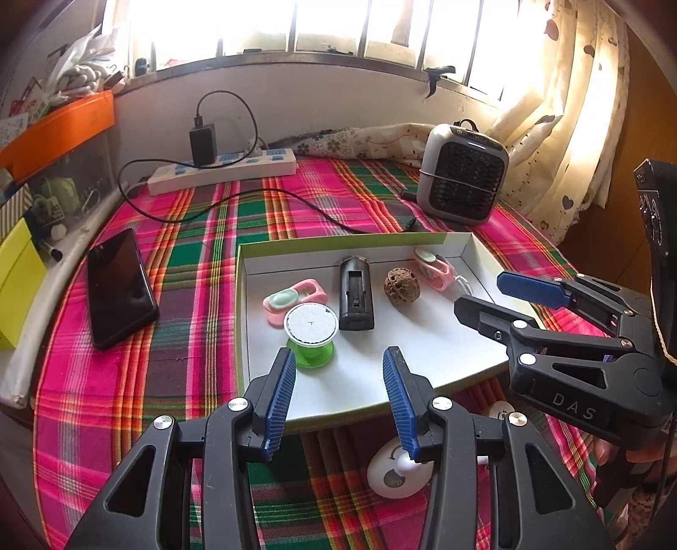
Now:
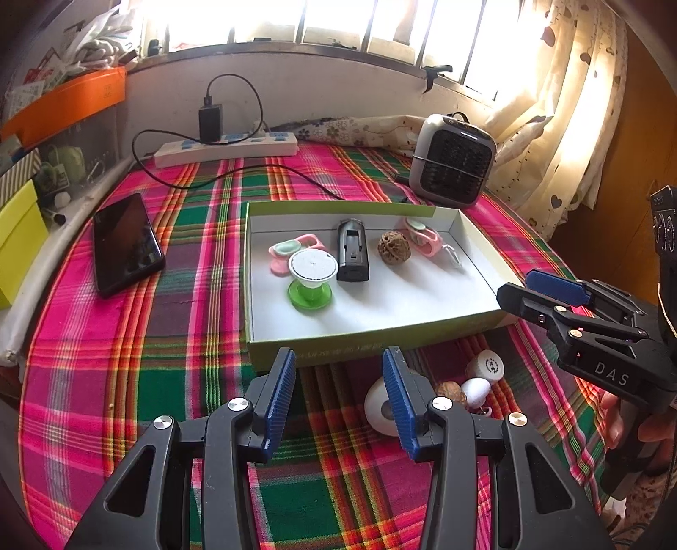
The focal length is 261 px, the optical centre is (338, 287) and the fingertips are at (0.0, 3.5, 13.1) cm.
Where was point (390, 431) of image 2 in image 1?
[393, 495]
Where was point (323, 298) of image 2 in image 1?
[325, 355]
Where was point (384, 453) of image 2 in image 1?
[387, 514]
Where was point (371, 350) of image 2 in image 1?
[375, 414]
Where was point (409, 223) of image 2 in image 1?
[418, 254]
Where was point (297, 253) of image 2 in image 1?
[293, 308]
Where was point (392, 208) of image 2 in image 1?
[398, 238]
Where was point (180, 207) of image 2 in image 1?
[173, 244]
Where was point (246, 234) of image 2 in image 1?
[239, 280]
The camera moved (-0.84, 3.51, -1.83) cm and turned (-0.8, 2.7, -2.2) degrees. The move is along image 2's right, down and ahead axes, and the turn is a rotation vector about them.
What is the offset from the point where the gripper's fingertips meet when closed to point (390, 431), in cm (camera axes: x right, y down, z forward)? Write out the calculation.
In image 1: (393, 495)
Lens distortion: too large to triangulate
Depth ~ 13.3 cm
Right of the camera ~ 3.0 cm
Down from the camera ~ 8.3 cm
From the fingertips = (right, down, depth) - fingertips = (3.0, 8.3, 13.3) - (0.0, 3.5, 13.1) = (3.0, 4.8, 0.2) cm
Between the fingers? no
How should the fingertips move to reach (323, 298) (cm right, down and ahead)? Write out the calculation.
In image 1: (325, 355)
Lens distortion: small
Without the rotation = (325, 355) rotated by (0.8, -2.7, 2.2) degrees = (310, 351)
Disparity in y = 351 - 298 = 53 px
Pixels from centre = 351 - 287 = 64 px
Depth = (focal length * move down - pixels from centre * move ahead) / disparity = (261 * 3.51 - 64 * (-1.83)) / 53 = (916.11 - (-117.12)) / 53 = 1033.23 / 53 = 19.5 cm
Right of the camera = (x - centre x) * depth / focal length = (323 - 338) * 19.5 / 261 = -1.1 cm
Down from the camera = (y - centre y) * depth / focal length = (298 - 287) * 19.5 / 261 = 0.8 cm
From the fingertips = (right, down, depth) - fingertips = (-1.1, 0.8, 19.5) - (0.0, 3.5, 13.1) = (-1.1, -2.7, 6.4) cm
Between the fingers? no
